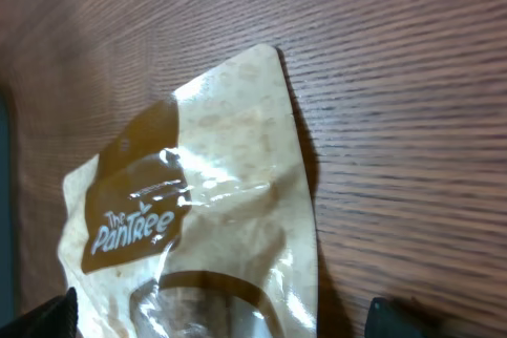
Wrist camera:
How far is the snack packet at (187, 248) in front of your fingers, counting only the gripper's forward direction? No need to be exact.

Roughly 1 inch ahead of the tips.

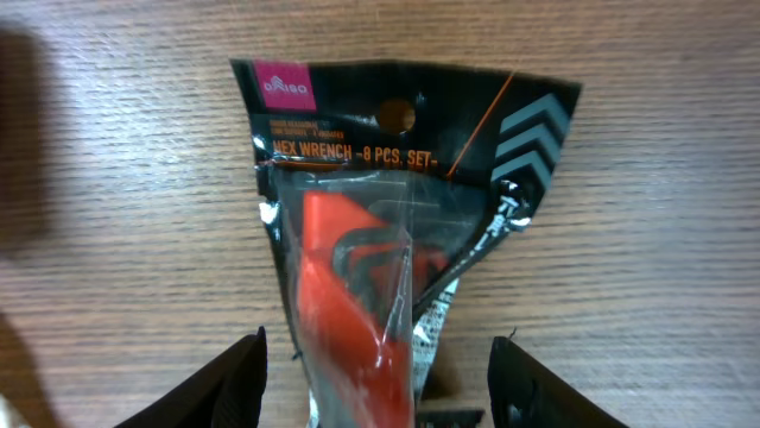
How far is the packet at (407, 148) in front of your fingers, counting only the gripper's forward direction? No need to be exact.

Roughly 1 inch ahead of the tips.

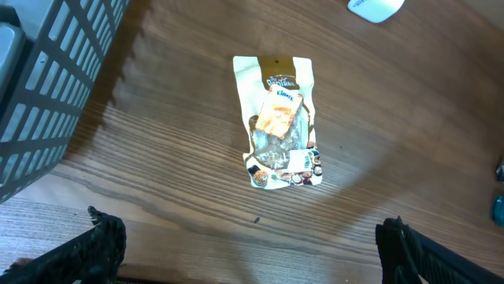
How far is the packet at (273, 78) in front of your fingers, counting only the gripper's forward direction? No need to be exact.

Roughly 14 inches ahead of the tips.

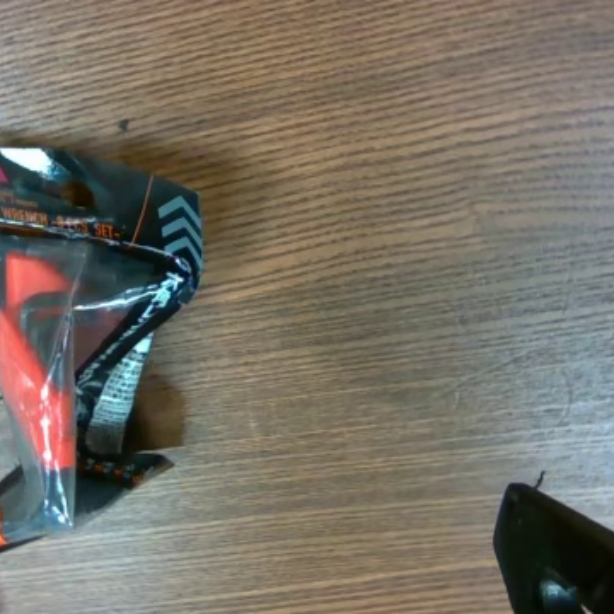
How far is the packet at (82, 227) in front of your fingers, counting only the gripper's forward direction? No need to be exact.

Roughly 3 inches ahead of the tips.

